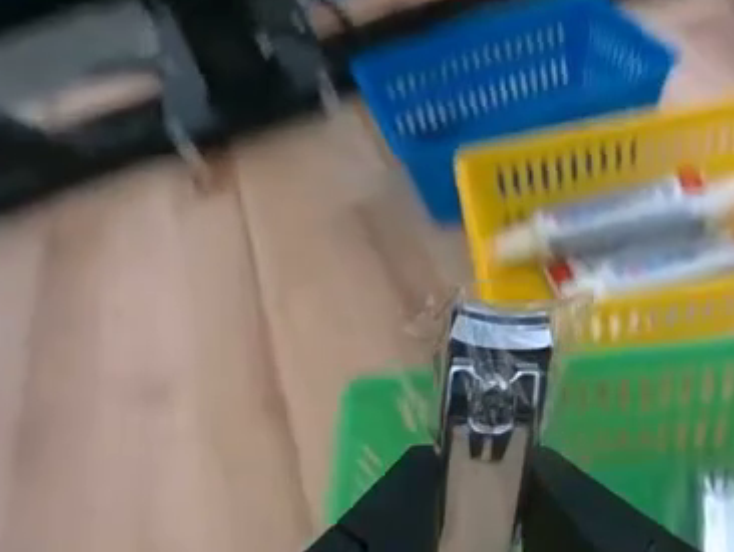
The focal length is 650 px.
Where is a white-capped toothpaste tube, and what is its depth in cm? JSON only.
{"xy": [670, 207], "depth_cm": 29.5}
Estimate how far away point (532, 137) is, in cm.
30.2
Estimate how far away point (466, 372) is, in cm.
9.0
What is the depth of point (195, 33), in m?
0.43
